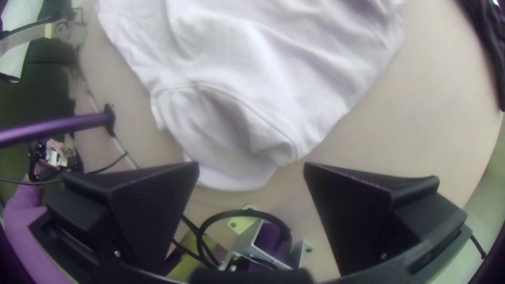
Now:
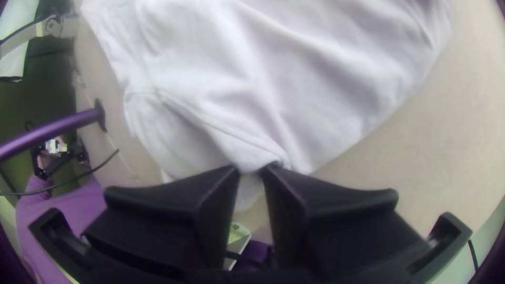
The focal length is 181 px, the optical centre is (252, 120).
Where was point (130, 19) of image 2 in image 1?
[156, 31]
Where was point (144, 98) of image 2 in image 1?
[178, 91]
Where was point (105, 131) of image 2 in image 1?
[112, 135]
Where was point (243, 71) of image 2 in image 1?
[264, 70]
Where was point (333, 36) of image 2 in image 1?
[321, 48]
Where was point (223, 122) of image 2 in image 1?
[252, 103]
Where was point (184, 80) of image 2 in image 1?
[219, 76]
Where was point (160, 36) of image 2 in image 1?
[194, 44]
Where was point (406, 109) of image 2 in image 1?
[374, 92]
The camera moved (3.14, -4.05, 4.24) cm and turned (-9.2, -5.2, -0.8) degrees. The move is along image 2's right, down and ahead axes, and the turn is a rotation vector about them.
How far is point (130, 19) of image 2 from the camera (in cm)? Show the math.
Match in image 1: (156, 31)
Lens distortion: too large to triangulate
Depth ≈ 15.6 cm
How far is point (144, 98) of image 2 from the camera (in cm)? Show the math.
Match in image 1: (178, 91)
Lens distortion: too large to triangulate
Depth ≈ 13.3 cm
